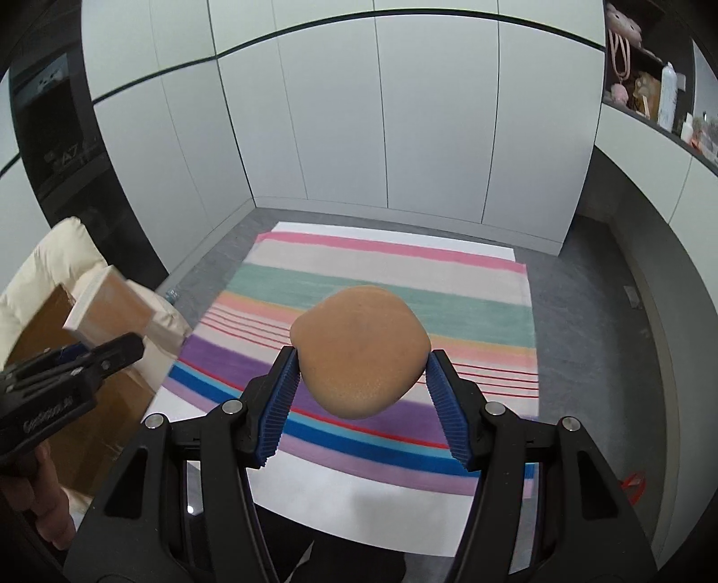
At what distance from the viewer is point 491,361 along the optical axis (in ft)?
1.15

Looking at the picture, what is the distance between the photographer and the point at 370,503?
0.24m

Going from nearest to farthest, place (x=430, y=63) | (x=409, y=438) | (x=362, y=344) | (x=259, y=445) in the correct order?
(x=259, y=445)
(x=362, y=344)
(x=409, y=438)
(x=430, y=63)

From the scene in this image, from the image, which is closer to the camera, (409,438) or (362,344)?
(362,344)

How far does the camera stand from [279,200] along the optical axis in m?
1.58

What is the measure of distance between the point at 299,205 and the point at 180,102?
925 mm

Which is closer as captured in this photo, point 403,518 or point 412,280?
point 403,518

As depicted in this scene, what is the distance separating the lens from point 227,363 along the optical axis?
0.38m

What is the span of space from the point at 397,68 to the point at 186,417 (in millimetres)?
1236

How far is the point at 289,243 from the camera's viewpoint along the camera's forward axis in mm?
585

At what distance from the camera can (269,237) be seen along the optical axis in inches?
24.02

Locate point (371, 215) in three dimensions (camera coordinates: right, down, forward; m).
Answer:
(0.058, -0.352, 1.420)

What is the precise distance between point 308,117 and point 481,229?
993mm

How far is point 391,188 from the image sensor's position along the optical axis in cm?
126.8

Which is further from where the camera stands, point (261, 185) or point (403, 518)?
point (261, 185)

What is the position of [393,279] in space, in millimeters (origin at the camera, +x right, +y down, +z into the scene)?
(58, -6, 483)

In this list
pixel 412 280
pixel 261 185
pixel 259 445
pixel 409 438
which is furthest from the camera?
pixel 261 185

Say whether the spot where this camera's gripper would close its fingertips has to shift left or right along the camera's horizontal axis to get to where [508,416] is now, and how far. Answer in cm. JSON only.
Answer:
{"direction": "right", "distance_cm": 4.2}

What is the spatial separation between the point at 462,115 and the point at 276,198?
1.15 m

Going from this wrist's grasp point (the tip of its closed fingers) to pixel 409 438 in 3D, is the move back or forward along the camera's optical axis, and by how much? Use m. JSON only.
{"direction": "forward", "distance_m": 0.162}

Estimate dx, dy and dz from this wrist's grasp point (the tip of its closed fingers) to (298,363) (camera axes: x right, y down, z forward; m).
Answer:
(-0.028, -0.001, -0.012)

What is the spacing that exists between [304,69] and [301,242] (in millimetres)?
951

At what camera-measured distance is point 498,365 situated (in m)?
0.34

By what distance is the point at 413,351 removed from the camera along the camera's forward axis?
0.11 meters

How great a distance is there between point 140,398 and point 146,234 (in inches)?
40.47

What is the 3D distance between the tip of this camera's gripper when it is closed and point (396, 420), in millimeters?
229

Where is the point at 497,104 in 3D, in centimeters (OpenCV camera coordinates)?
(52.4, -68.2, 79.8)
